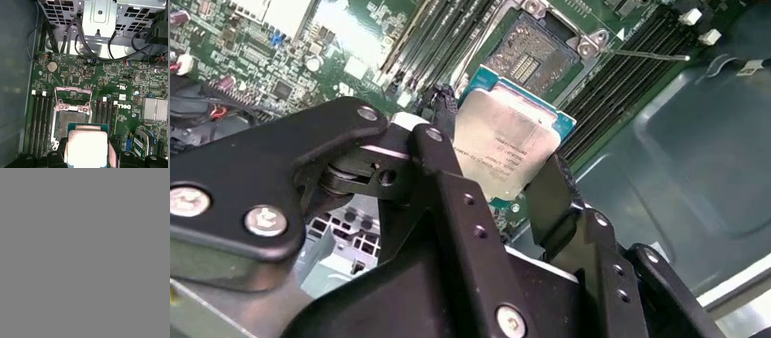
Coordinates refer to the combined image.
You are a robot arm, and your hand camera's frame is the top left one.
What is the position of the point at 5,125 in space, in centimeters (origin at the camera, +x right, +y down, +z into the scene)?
(-11.7, 6.2, 20.2)

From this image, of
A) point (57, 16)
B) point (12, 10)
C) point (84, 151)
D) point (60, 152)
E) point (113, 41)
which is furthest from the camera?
point (113, 41)

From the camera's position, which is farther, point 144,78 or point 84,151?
point 144,78

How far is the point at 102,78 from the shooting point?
28.2 cm

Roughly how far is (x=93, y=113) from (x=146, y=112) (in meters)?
0.10

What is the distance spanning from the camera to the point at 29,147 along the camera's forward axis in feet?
0.89

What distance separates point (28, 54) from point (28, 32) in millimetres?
41

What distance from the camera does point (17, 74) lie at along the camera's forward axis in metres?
0.22

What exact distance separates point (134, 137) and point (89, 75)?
5.56 inches

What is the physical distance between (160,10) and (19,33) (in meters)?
0.22

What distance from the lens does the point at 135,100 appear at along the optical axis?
279 mm

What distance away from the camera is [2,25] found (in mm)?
165

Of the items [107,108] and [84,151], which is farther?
[107,108]

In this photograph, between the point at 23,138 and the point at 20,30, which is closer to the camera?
the point at 20,30

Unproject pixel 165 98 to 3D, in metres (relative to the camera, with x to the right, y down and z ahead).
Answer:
(0.164, 0.029, 0.280)

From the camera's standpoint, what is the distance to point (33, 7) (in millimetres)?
256

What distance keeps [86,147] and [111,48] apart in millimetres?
215

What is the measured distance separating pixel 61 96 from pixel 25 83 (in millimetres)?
74

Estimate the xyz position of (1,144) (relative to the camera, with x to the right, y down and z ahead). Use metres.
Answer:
(-0.121, 0.088, 0.195)

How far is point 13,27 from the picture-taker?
0.19 meters

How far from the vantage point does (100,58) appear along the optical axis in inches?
11.19

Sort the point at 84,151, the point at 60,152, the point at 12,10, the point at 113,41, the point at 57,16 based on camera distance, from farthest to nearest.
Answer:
the point at 113,41
the point at 57,16
the point at 12,10
the point at 84,151
the point at 60,152

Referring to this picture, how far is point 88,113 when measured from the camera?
0.28m
